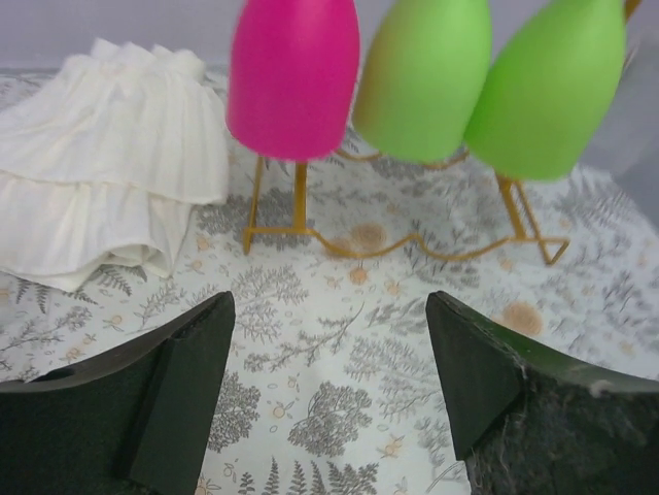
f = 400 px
Q: Give me the range from the camera to the spot at (119,63).
A: Looks like 485 mm.
Q: What's the depth to the spot at (410,358)?
A: Close to 376 mm.
Q: i need the depth for the spot at (135,80)
A: 471 mm.
Q: What is the distance between the camera and the spot at (432,219)?
A: I'd say 480 mm.
Q: What's the camera depth reading for the spot at (209,357)?
A: 119 mm, roughly.
